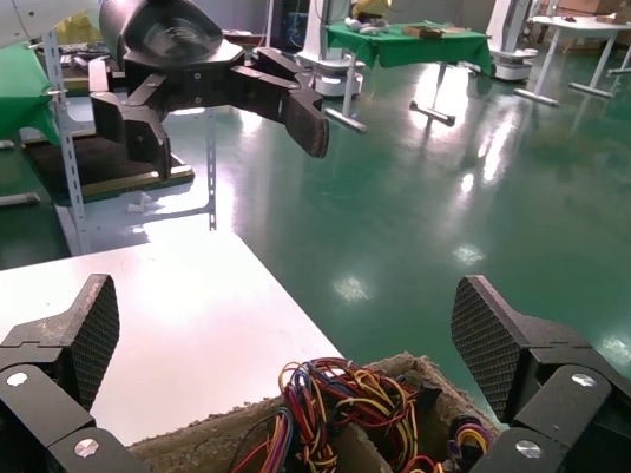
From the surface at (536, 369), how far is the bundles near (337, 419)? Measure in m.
0.34m
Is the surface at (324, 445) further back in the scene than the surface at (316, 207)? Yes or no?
no
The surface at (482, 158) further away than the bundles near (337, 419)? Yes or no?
yes
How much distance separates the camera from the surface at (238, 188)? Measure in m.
2.79m
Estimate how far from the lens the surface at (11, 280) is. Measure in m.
0.89m
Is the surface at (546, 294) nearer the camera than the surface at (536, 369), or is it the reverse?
the surface at (536, 369)
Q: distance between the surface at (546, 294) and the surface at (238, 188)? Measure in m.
1.56m
